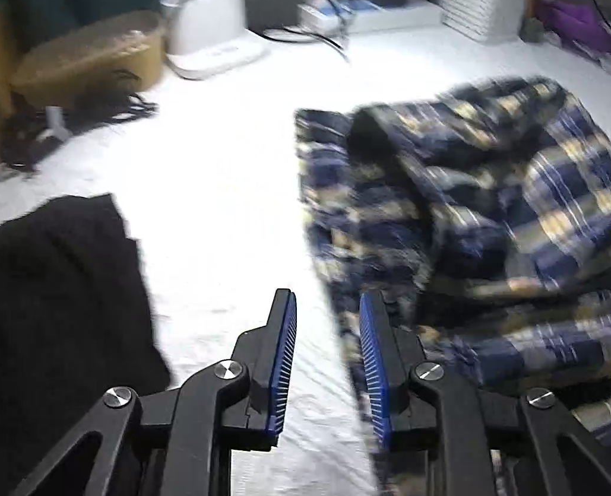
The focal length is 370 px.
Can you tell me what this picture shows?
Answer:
A two-fingered gripper is held over a white surface with a crumpled plaid cloth on the right, a dark cloth on the left, and containers and cables towards the back.
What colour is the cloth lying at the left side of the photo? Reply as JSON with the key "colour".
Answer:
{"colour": "black"}
Compute the depth of the spot located at x=94, y=60 in camera coordinates.
Answer:
9.8 inches
Which one is deeper in the image, the spot located at x=224, y=197 or point x=403, y=476?
Answer:
the spot located at x=224, y=197
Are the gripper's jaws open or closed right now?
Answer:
Open, with a gap between them
